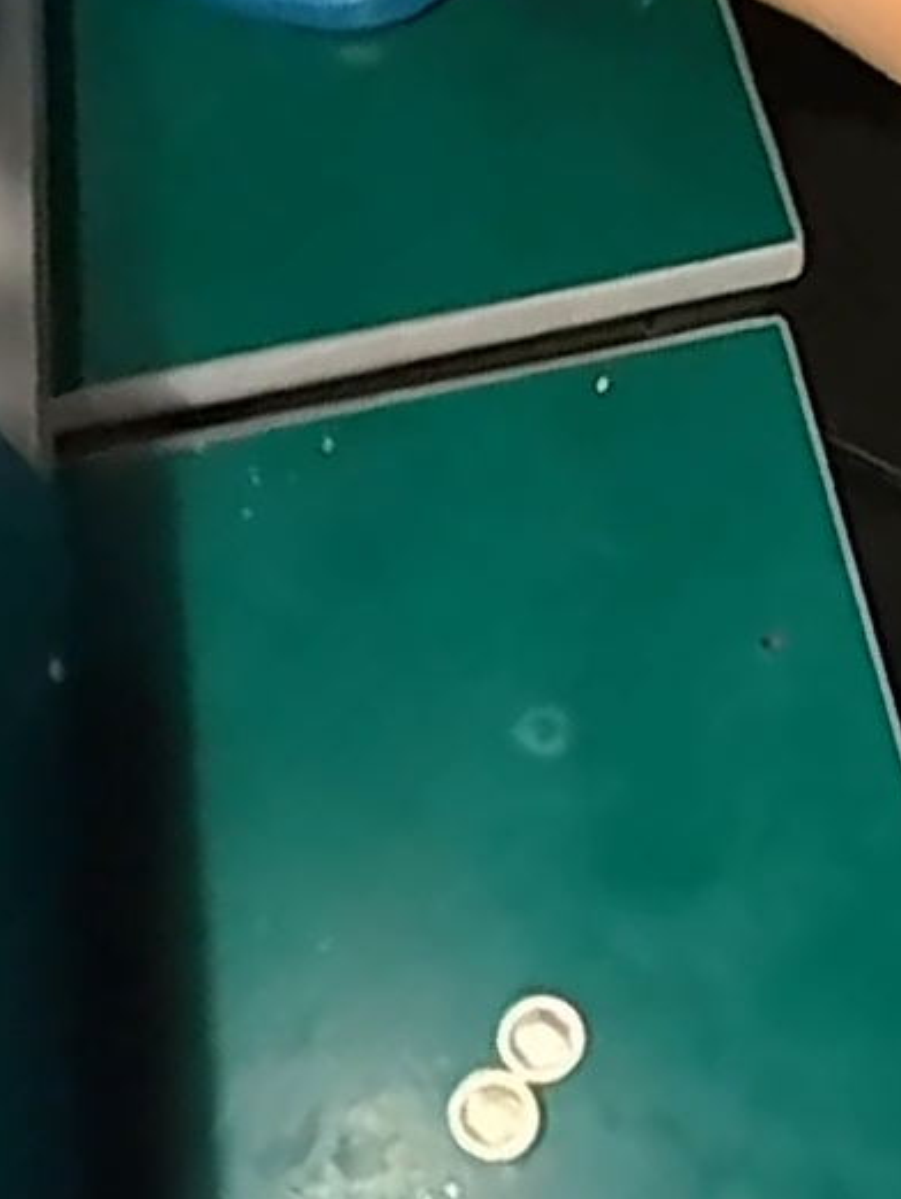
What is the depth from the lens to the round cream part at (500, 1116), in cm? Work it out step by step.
Edges: (493, 1065), (493, 1166)
Actual size parallel to the image plane ≈ 2.4 cm
Size in pixels = 1166 − 1065 = 101 px
Focal length ≈ 1690 px
Distance from the camera = focal length × actual size / size in pixels = 1690 × 2.4 / 101 = 40.2 cm
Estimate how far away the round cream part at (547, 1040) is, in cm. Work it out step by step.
Edges: (541, 993), (541, 1088)
Actual size parallel to the image plane ≈ 2.3 cm
Size in pixels = 1088 − 993 = 95 px
Distance from the camera = focal length × actual size / size in pixels = 1690 × 2.3 / 95 = 40.9 cm
